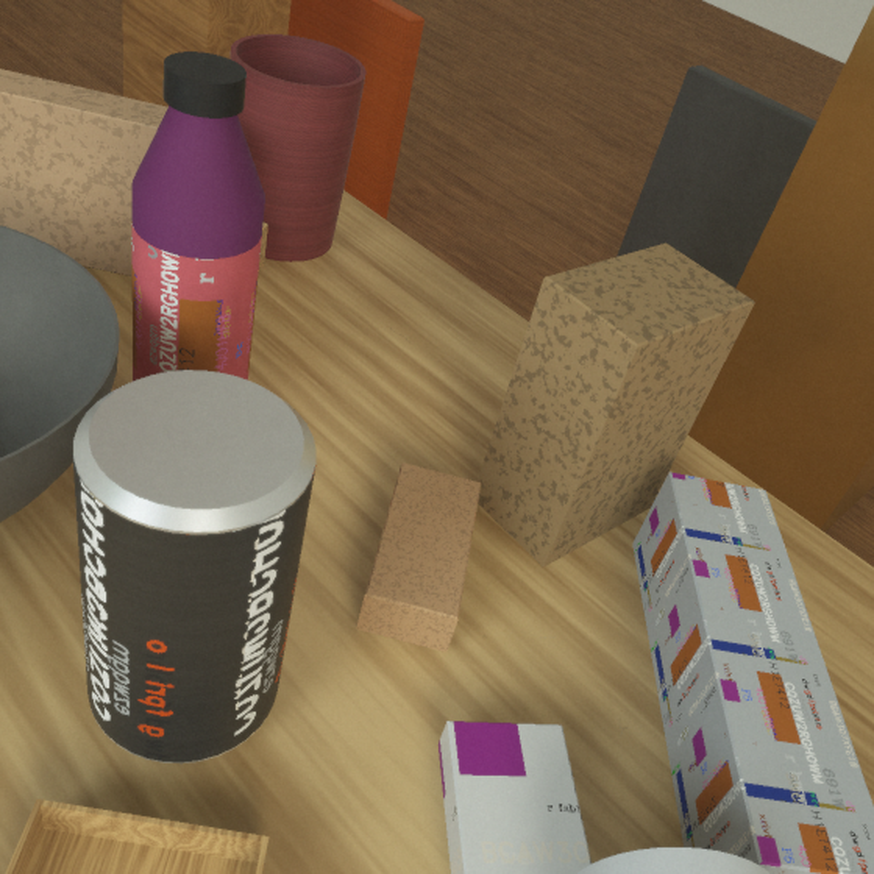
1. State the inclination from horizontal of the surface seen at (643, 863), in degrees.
Roughly 34 deg
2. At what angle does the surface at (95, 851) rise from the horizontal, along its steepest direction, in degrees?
Roughly 0 deg
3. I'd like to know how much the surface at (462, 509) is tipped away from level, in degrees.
Roughly 0 deg
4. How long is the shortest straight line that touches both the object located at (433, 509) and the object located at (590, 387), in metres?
Roughly 0.008 meters
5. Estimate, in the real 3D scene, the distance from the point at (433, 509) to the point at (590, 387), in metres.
Roughly 0.088 meters
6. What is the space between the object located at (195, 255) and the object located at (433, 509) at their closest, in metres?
Roughly 0.084 meters
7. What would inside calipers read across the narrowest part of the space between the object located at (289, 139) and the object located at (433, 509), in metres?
Roughly 0.203 meters
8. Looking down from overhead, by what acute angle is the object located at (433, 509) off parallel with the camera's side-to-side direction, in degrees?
Roughly 81 deg
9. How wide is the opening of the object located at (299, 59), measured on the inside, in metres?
Roughly 0.070 meters
